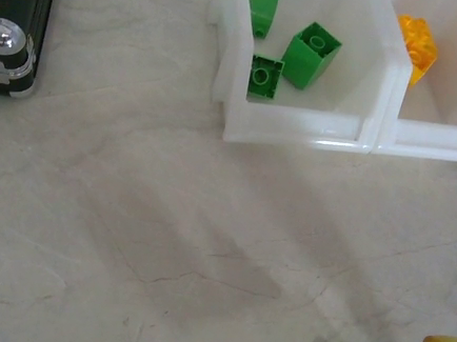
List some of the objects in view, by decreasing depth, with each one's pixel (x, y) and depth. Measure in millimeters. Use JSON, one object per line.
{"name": "yellow toy block", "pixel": [422, 51], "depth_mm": 366}
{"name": "green toy block", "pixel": [265, 73], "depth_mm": 340}
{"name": "green toy block", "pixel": [310, 53], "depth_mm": 333}

